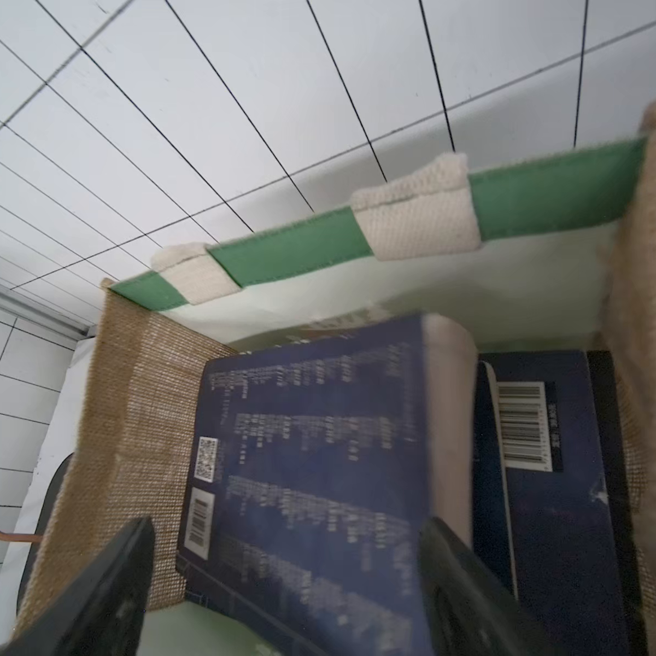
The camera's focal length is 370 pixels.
Range to the barcode @ [540, 453]?
16.6 cm

The gripper needs to line up with the blurred navy book @ [313, 432]; what side-to-side move does that take?
1.3 cm to the right

Relative to where the hand is now, is the barcode @ [540, 453] left or right?
Right

